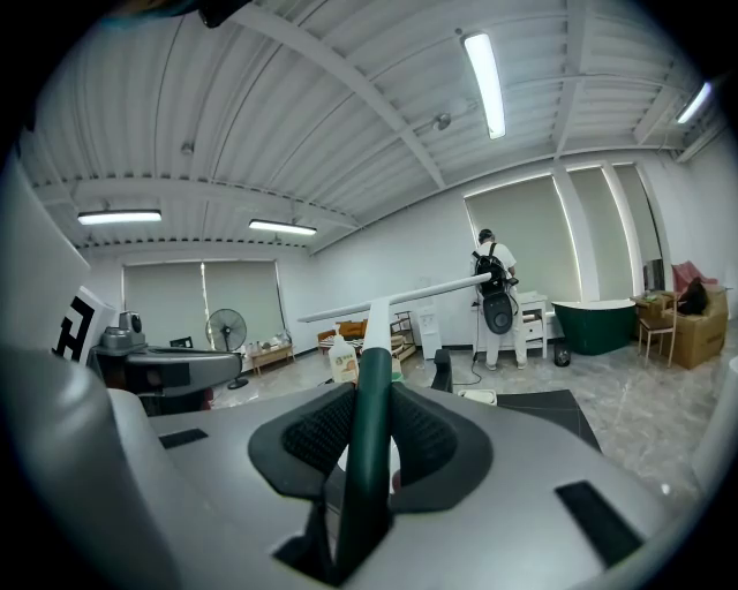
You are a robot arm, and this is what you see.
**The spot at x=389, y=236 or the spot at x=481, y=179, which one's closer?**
the spot at x=481, y=179

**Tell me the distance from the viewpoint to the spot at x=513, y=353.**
2.15 m

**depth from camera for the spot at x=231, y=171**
1.50 m

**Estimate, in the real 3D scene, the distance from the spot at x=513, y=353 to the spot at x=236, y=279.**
5.59 m

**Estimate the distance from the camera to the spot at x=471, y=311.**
2.32 m

